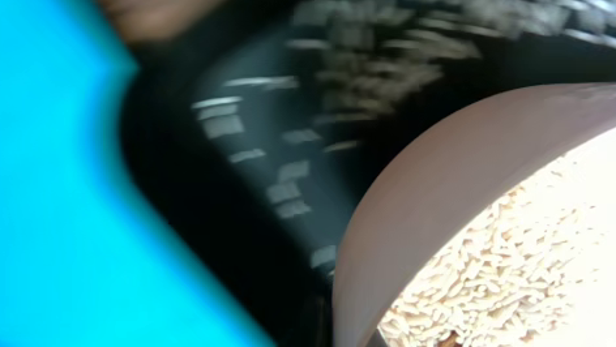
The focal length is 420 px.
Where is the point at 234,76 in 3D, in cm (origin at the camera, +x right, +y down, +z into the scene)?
(-2.2, -2.9, 12.6)

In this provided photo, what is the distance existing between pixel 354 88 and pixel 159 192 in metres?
0.075

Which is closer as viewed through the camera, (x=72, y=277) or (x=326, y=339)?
(x=326, y=339)

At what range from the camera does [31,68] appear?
134 millimetres

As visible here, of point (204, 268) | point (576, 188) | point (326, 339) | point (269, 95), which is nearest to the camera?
point (326, 339)

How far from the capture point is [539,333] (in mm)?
121

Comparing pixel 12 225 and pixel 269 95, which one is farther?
pixel 12 225

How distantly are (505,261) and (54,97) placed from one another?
14.5cm

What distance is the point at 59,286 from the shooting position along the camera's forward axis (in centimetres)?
17.1

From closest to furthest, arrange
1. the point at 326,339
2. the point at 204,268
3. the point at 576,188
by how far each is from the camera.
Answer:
the point at 326,339 → the point at 576,188 → the point at 204,268

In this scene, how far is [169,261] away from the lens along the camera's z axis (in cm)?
15.9

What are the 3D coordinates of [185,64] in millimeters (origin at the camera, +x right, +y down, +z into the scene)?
(-36, -32, 127)

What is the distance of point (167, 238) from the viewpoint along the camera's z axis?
0.155 meters

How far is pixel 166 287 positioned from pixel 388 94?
110mm

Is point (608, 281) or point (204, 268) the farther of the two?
point (204, 268)

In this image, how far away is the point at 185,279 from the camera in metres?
0.161

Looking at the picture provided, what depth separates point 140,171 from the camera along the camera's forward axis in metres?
0.144

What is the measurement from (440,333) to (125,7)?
130 mm

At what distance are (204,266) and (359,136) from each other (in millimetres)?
76

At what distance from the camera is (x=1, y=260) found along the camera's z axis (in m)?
0.169

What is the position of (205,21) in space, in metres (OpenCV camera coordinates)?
(-0.029, -0.043, 0.121)

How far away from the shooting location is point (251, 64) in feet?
0.407

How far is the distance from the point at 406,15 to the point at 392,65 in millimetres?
14
